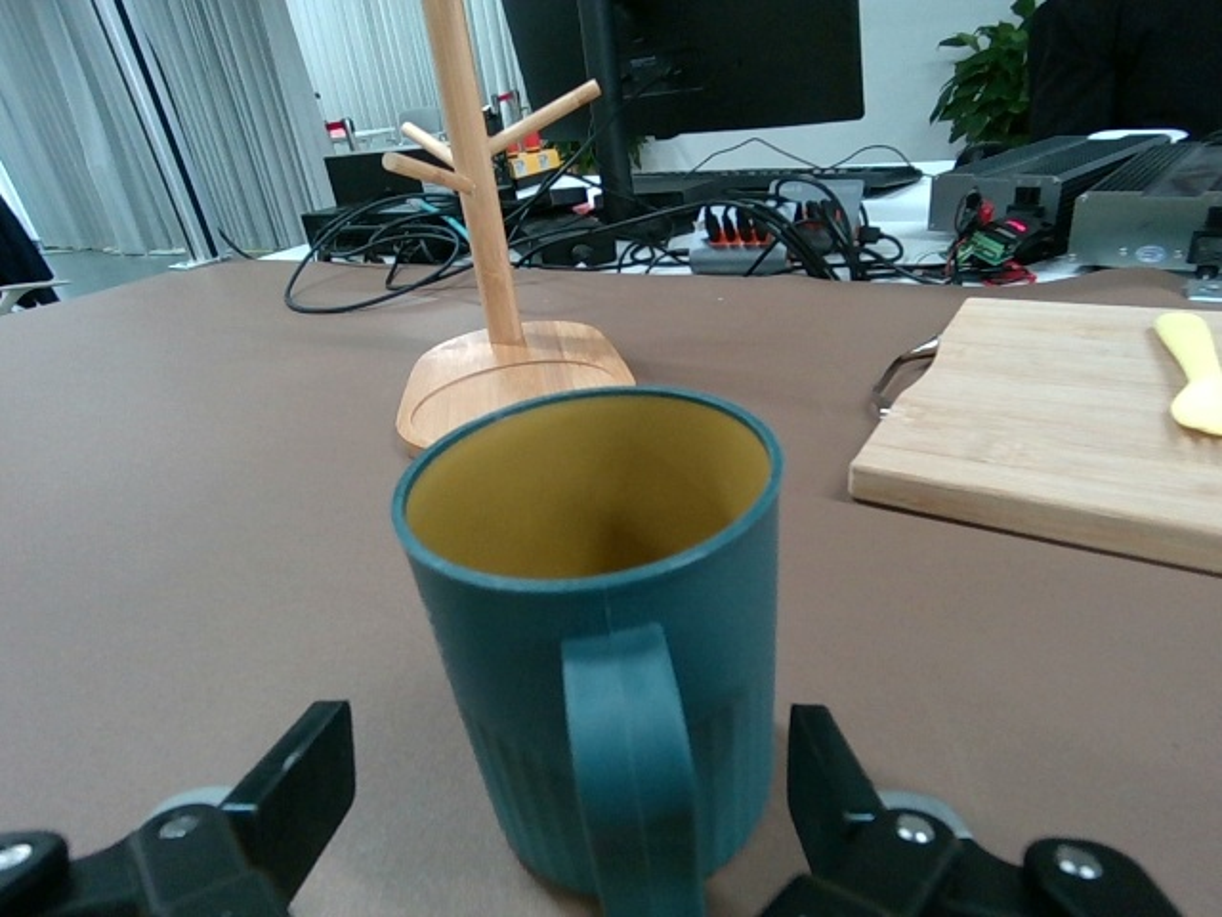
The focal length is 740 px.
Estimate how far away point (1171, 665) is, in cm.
21.3
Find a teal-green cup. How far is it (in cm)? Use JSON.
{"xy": [587, 533], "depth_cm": 20.5}
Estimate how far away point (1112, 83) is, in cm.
133.0
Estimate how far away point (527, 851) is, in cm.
17.5
